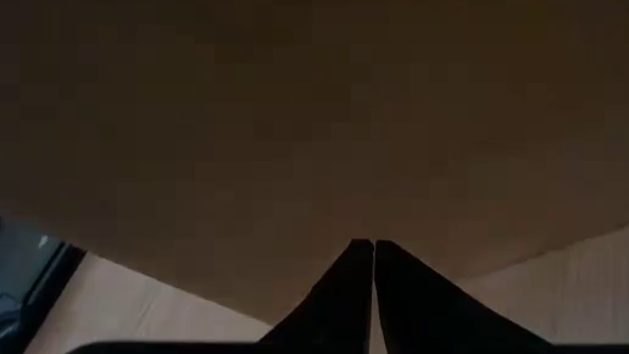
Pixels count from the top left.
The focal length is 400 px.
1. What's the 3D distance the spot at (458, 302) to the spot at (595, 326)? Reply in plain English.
The direct distance between the spot at (458, 302) and the spot at (595, 326) works out to 8.3 inches.
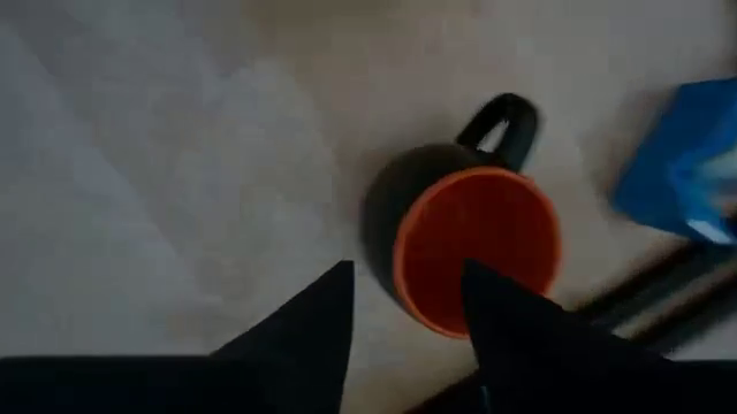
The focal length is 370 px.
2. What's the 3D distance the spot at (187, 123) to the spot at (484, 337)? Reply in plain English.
The direct distance between the spot at (187, 123) and the spot at (484, 337) works out to 9.3 inches.
